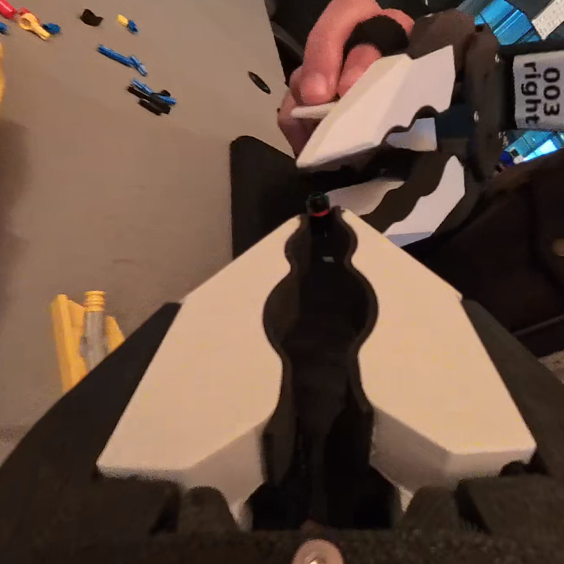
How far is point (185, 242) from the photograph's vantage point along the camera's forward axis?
0.266 metres

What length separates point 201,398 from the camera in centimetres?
7.7

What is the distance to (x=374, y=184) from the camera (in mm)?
207

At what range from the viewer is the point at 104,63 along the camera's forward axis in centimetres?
31.7

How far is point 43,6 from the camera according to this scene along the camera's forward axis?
30.6 cm

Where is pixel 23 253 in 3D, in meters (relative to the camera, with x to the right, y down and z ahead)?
(-0.103, -0.013, 0.193)

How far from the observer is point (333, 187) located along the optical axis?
0.239 m

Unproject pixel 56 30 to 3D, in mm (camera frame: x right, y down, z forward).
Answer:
(-141, -162, 293)

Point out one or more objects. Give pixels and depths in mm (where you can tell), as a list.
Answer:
- red ring (317,205)
- grey table (119,185): 256 mm
- small yellow sub-assembly (84,336): 176 mm

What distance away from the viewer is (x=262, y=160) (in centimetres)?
36.4

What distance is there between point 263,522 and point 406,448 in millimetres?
134

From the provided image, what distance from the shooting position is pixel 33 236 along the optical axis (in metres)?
0.201

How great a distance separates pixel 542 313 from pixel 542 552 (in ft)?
0.889
